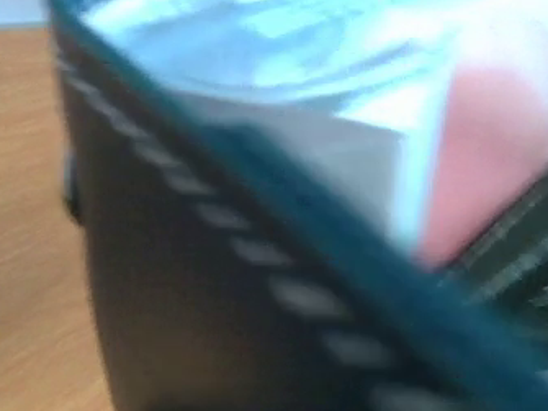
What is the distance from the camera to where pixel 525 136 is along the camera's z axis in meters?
0.101

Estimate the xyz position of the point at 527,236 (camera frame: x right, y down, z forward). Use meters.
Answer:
(0.035, 0.005, 0.092)

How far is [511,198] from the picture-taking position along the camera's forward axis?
0.316 feet

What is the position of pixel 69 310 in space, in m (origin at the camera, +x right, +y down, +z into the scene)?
(-0.163, 0.083, 0.495)

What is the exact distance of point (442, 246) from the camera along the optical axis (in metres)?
0.090

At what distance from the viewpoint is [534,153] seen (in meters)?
0.101

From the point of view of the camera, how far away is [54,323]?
1.564 feet

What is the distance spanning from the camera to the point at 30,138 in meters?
0.645

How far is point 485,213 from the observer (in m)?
0.094

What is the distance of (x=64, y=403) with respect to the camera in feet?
1.398

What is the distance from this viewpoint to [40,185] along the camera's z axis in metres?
0.595

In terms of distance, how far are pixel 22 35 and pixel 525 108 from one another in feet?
2.665

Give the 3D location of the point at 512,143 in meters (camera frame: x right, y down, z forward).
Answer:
(0.036, -0.009, 0.100)
